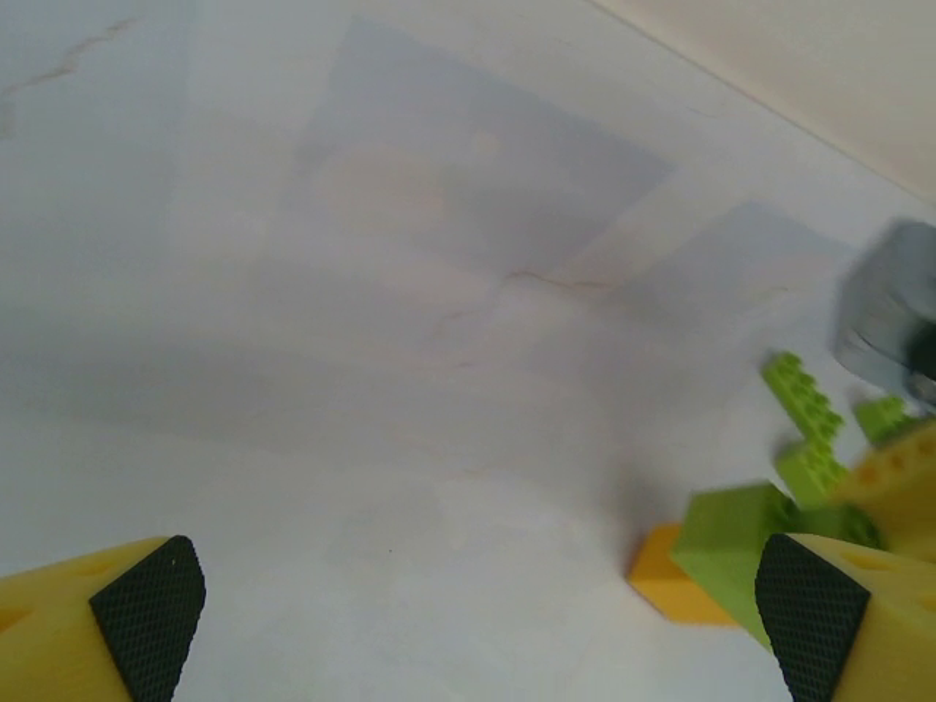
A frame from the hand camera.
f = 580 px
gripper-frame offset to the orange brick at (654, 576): 0.08 metres to the right, 0.12 metres down, 0.11 metres forward.
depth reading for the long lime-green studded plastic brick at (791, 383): 0.38 metres.
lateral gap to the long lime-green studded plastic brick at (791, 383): 0.21 metres to the right.
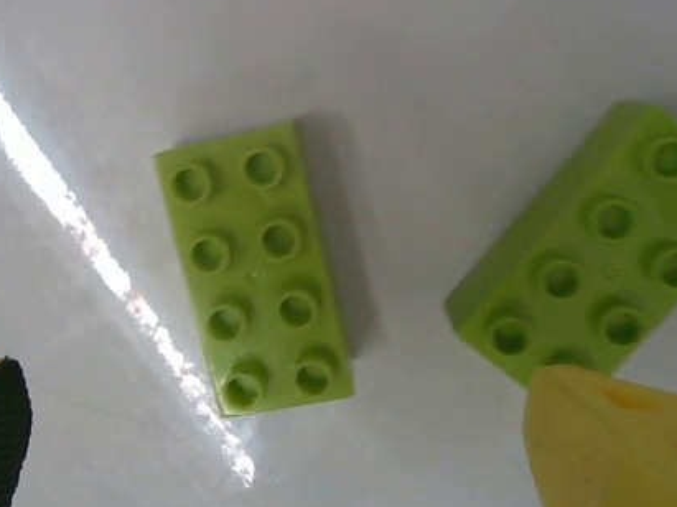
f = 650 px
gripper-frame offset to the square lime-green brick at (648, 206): 0.08 metres to the right, 0.00 metres up, 0.05 metres forward.
